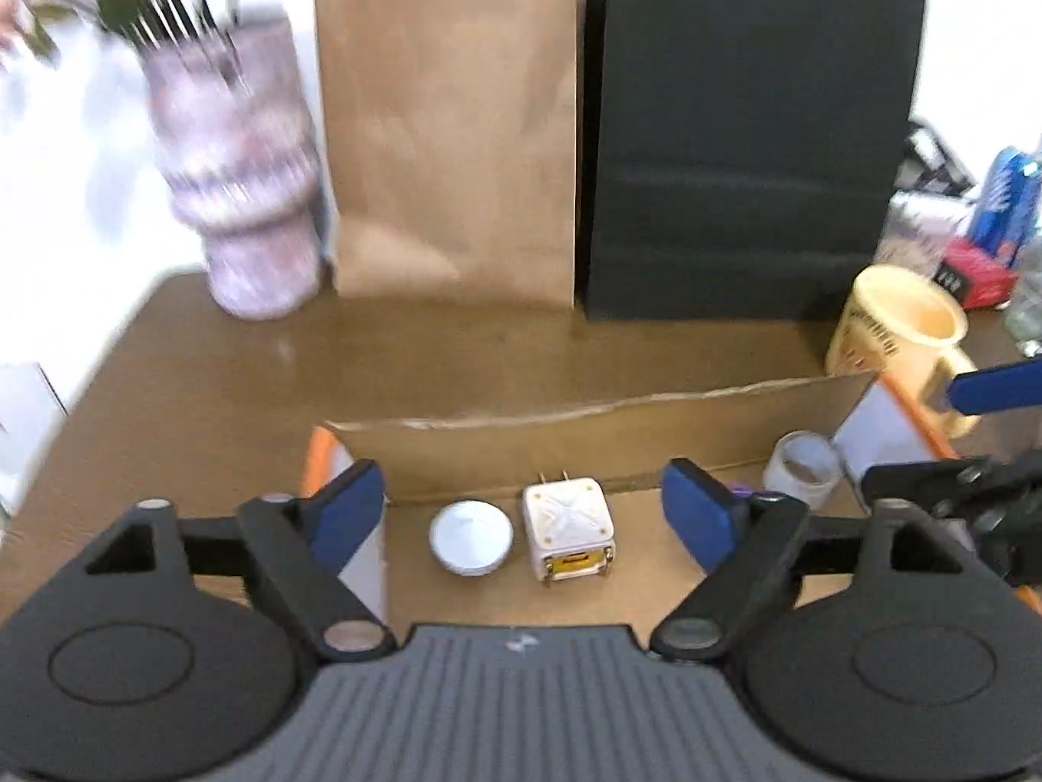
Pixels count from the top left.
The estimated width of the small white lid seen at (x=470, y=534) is 4.3 cm.
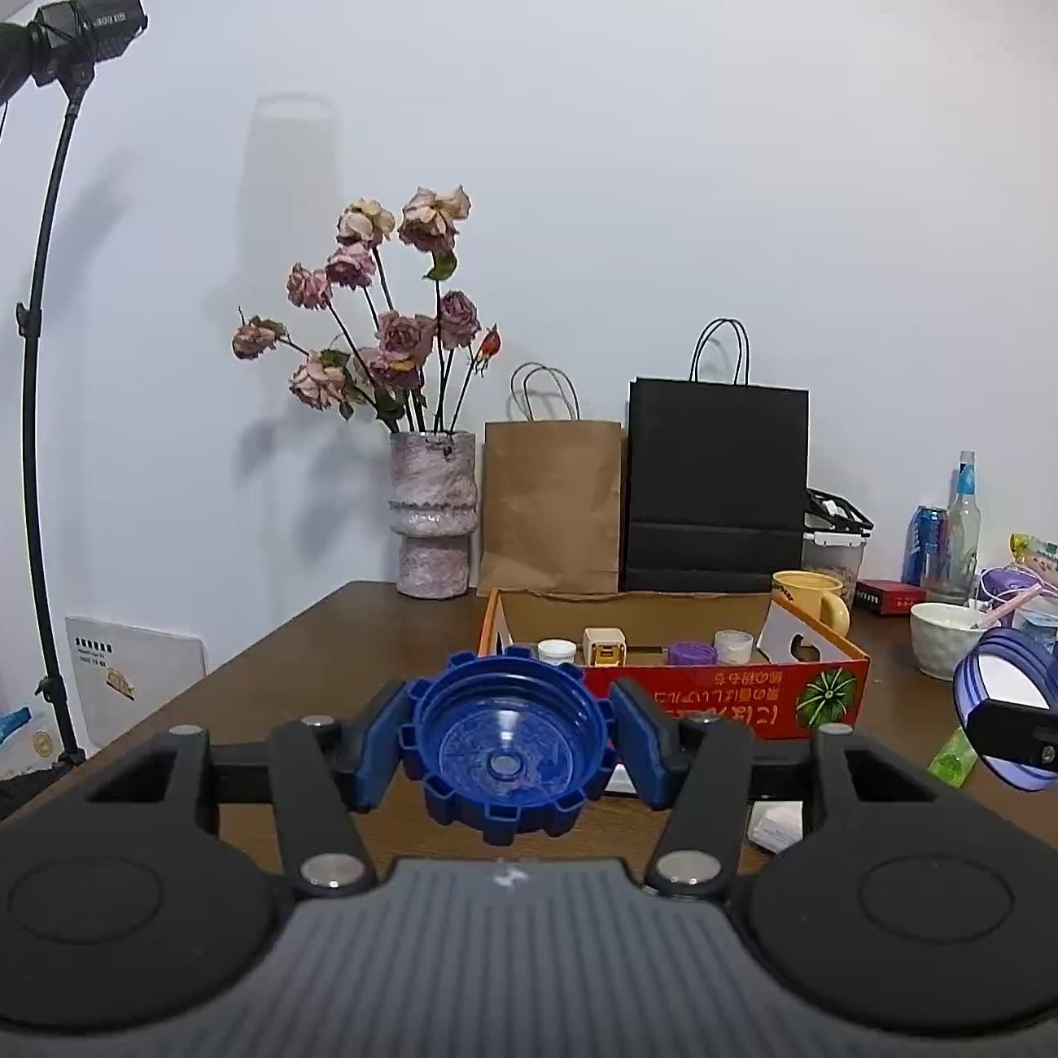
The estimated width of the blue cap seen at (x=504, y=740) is 4.7 cm.
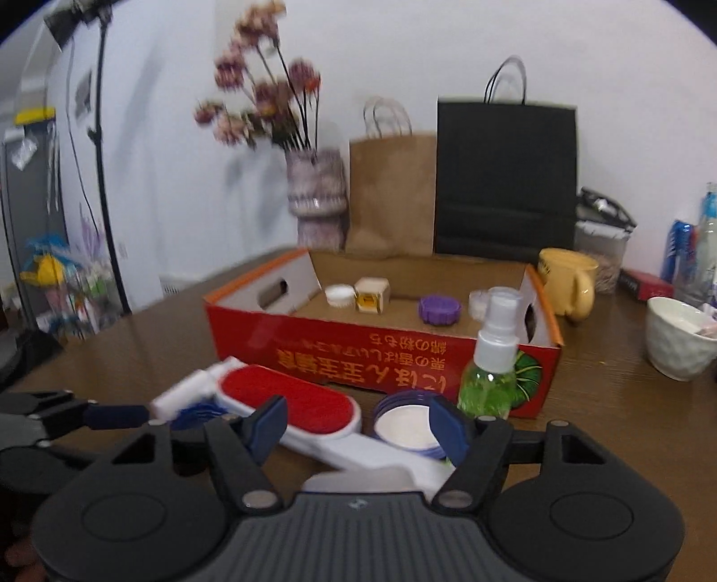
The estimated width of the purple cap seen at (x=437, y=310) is 5.3 cm.
